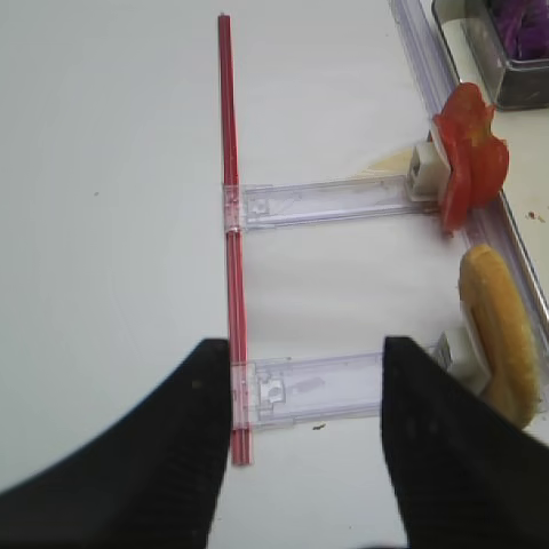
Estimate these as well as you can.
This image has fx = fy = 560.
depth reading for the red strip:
38 centimetres
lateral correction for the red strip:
left
